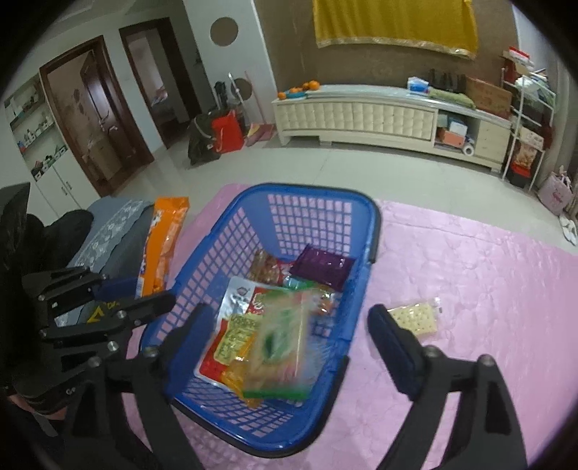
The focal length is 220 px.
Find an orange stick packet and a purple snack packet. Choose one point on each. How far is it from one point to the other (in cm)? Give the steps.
Orange stick packet: pixel (169, 214), depth ~ 15.2 cm
Purple snack packet: pixel (316, 265), depth ~ 27.9 cm
Difference in the image plane ~ 13.5 cm
Depth difference = 27.9 - 15.2 = 12.7 cm
Total distance = sqrt(difference in the image plane**2 + depth difference**2) = sqrt(13.5**2 + 12.7**2) = 18.5 cm
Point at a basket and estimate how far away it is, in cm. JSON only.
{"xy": [280, 219], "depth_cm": 30.4}
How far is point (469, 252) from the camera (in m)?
0.283
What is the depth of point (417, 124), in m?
1.067
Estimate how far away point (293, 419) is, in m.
0.168
